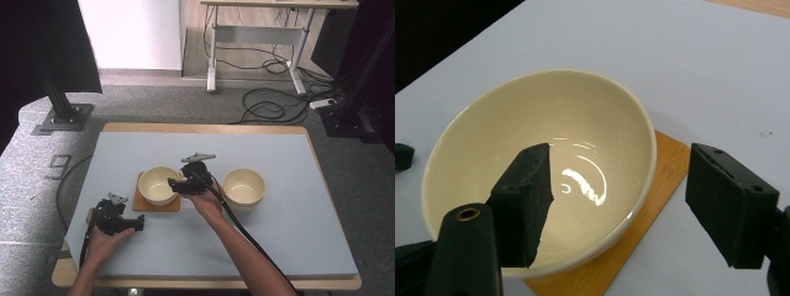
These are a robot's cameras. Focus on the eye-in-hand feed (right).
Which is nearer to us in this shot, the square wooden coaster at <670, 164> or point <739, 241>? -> Point <739, 241>
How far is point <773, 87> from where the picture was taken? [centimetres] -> 21.7 centimetres
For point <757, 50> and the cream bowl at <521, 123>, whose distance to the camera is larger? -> Point <757, 50>
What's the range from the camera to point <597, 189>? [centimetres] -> 19.2 centimetres
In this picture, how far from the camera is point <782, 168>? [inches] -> 7.0 inches
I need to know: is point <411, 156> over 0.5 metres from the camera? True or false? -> False
